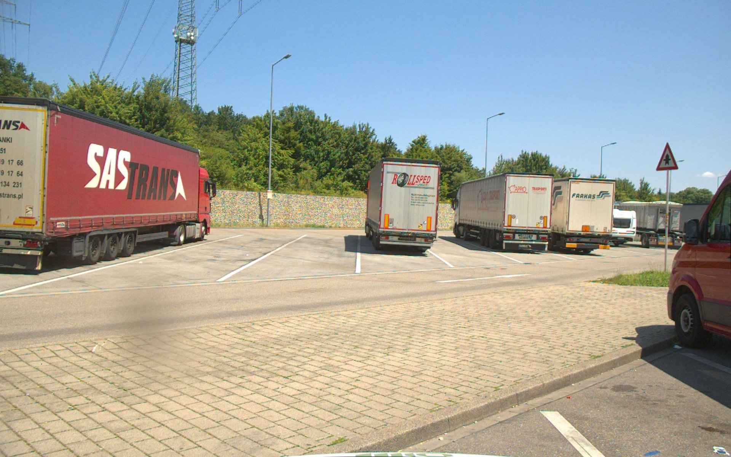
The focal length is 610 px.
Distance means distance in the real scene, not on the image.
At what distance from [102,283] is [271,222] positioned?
3458 centimetres

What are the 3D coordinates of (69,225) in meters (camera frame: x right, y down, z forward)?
(-7.77, 0.01, 15.82)

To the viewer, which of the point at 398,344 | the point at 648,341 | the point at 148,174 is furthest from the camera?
the point at 148,174

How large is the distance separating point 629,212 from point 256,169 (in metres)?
29.2

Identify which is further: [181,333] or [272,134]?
[272,134]

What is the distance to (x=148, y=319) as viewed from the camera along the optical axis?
9.06 m

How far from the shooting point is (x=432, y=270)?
20.5 metres

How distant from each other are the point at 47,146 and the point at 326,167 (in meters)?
42.8

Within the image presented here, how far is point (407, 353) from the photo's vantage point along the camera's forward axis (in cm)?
673

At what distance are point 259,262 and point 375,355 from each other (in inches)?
567

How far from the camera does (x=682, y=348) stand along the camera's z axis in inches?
311

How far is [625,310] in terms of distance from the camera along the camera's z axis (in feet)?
34.5

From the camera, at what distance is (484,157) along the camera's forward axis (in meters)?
69.1

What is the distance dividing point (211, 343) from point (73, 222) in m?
11.1

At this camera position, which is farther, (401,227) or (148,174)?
(401,227)

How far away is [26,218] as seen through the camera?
14.7 meters

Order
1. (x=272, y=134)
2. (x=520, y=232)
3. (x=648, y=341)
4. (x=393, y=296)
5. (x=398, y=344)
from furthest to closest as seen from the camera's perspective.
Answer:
(x=272, y=134), (x=520, y=232), (x=393, y=296), (x=648, y=341), (x=398, y=344)

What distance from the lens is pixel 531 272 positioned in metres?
20.1

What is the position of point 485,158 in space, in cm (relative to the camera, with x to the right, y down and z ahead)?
(1277, -703, 6910)

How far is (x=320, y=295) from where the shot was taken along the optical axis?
12.7m

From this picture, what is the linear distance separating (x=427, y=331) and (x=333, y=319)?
1.47 metres

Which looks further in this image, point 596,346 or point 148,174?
point 148,174

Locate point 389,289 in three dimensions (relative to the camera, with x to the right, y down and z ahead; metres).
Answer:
(0.41, 1.40, 13.99)
